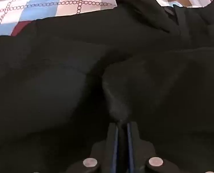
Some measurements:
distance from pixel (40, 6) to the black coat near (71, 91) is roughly 26.9 centimeters
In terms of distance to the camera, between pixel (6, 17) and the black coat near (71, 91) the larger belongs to pixel (6, 17).
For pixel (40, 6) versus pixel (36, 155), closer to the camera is pixel (36, 155).
